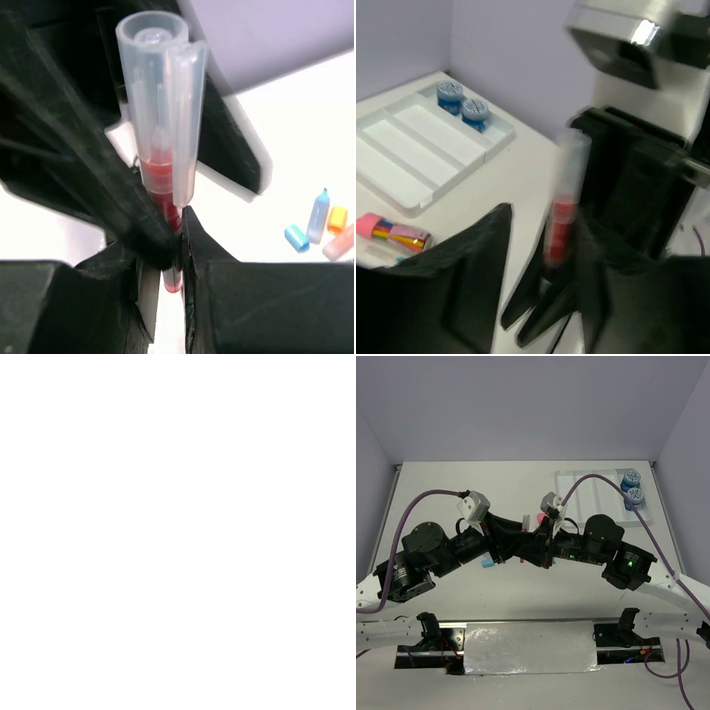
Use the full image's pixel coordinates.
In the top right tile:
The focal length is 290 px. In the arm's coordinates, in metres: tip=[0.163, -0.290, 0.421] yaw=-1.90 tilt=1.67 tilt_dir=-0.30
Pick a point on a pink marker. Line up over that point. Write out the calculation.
Pink marker: pixel (390, 230)
Spot straight below the gripper: (540, 212)
Gap right in the picture ≈ -0.177 m
Gap up in the picture ≈ 0.192 m (as if seen from straight overhead; perspective puts the point's pixel below the landing spot)
Picture right, in the arm's axes = (cos(yaw), sin(yaw)) = (cos(-1.90), sin(-1.90)) = (-0.323, -0.946)
Picture up, in the arm's axes = (-sin(yaw), cos(yaw)) = (0.946, -0.323)
Move = gap right × picture right + gap up × picture up = -0.177 × (-0.323, -0.946) + 0.192 × (0.946, -0.323) = (0.239, 0.105) m
Goal = tip + move = (0.163, -0.290) + (0.239, 0.105) = (0.402, -0.185) m
Length of the move = √(0.239² + 0.105²) = 0.261 m
Lined up to begin with (within 0.02 m)? 0.261 ≥ 0.02, so no
